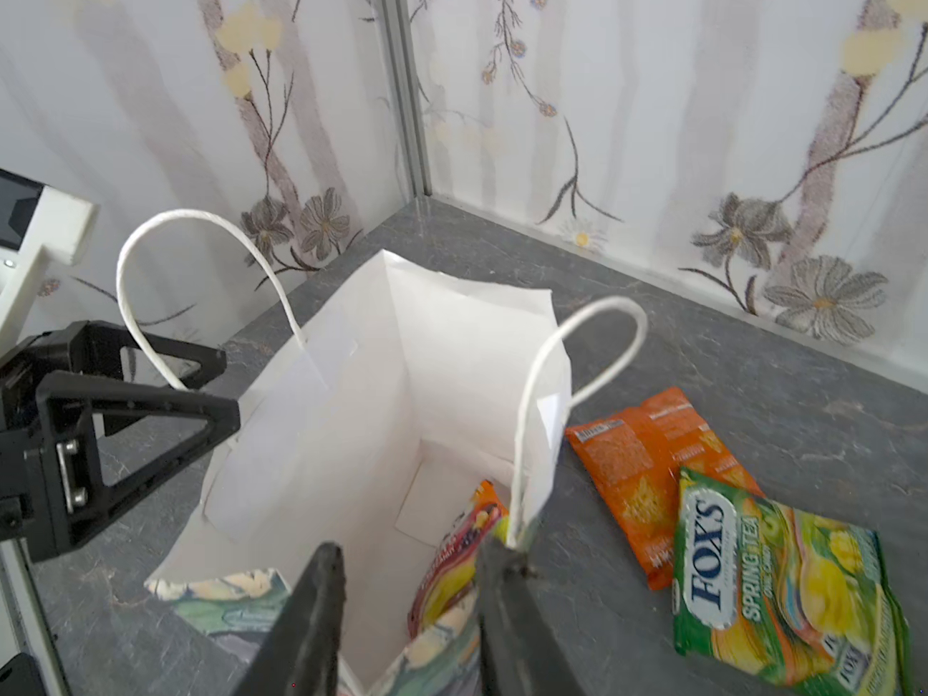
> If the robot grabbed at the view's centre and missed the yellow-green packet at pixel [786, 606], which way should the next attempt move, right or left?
right
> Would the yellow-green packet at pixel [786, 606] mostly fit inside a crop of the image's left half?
no
